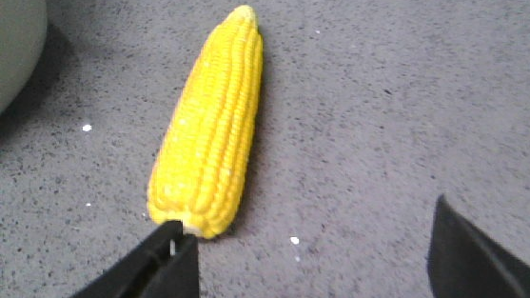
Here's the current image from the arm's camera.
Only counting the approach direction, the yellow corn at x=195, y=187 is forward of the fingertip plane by 119 mm.
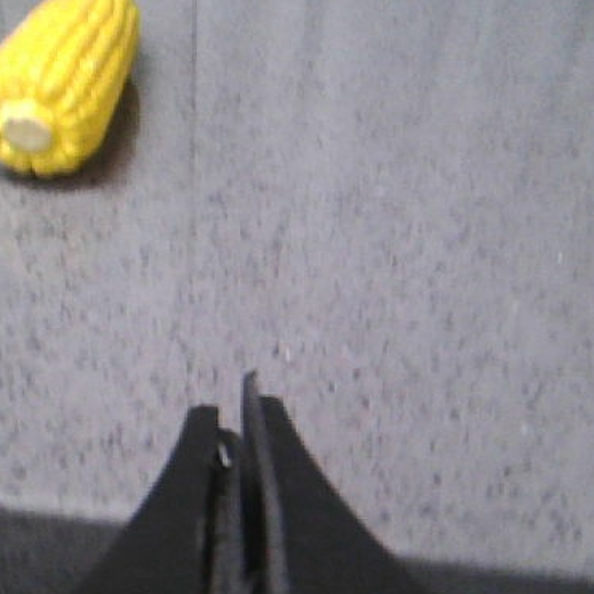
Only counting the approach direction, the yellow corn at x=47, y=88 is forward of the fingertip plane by 185 mm.
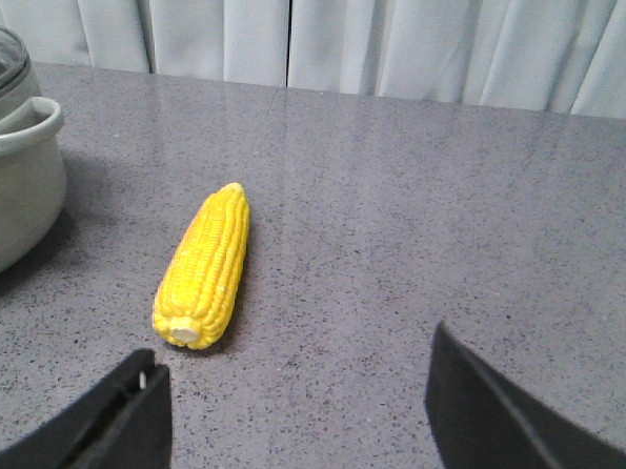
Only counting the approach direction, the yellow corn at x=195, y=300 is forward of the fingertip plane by 190 mm.
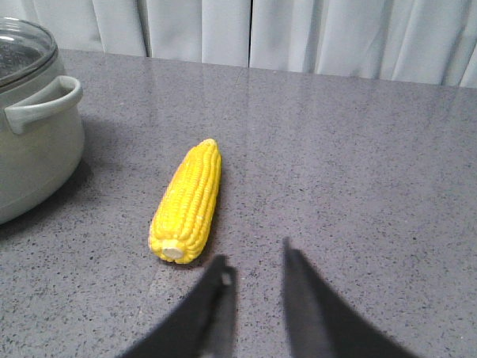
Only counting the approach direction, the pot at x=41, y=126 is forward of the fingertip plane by 242 mm.
